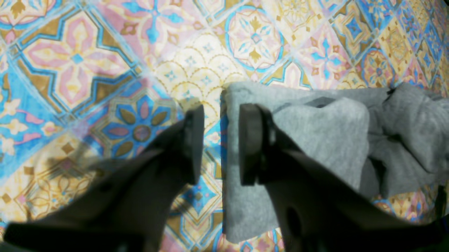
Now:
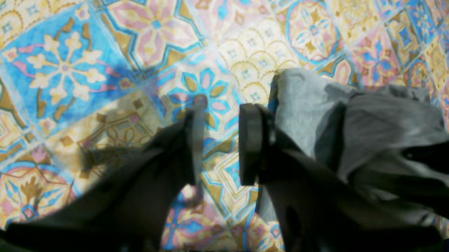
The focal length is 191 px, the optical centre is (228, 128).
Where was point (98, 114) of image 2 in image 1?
[25, 168]
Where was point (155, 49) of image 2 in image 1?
[80, 85]
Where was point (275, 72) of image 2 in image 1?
[221, 88]
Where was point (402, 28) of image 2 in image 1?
[350, 20]
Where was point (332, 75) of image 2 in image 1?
[282, 80]
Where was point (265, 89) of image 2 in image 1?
[212, 106]
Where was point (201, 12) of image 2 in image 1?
[128, 38]
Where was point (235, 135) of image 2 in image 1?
hidden
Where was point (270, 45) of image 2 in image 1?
[212, 60]
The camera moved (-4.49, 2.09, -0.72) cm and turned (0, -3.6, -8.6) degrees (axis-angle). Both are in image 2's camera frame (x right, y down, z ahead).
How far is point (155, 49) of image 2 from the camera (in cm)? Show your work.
In image 1: (80, 85)
Lens distortion: small
Corrected for the turn = (80, 85) rotated by (0, 3.6, 8.6) degrees = (106, 67)
Shift in x = 106 - 155 = -49 px
Pixels from centre = 106 - 228 = -122 px
Depth = (focal length × move right - pixels from centre × move ahead) / shift = (191 × (-4.49) - (-122) × (-0.72)) / (-49) = (-857.59 - 87.84) / (-49) = -945.43 / (-49) = 19.3 cm
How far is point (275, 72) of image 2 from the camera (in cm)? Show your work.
In image 1: (221, 88)
Lens distortion: small
Corrected for the turn = (221, 88) rotated by (0, 3.6, 8.6) degrees = (239, 88)
Shift in x = 239 - 275 = -36 px
Pixels from centre = 239 - 228 = 11 px
Depth = (focal length × move right - pixels from centre × move ahead) / shift = (191 × (-4.49) - 11 × (-0.72)) / (-36) = (-857.59 - (-7.92)) / (-36) = -849.67 / (-36) = 23.6 cm
